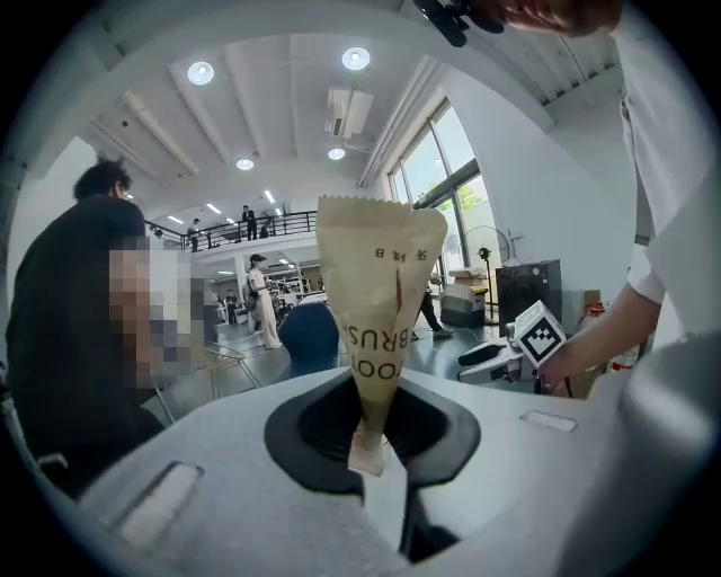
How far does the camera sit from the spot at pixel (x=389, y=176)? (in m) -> 5.311
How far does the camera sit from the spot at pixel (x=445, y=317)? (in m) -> 2.778
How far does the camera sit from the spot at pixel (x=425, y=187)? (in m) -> 3.964
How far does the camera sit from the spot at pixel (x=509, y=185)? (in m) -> 1.719
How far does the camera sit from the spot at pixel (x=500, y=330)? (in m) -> 1.604
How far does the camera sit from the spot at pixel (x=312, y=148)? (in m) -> 4.876
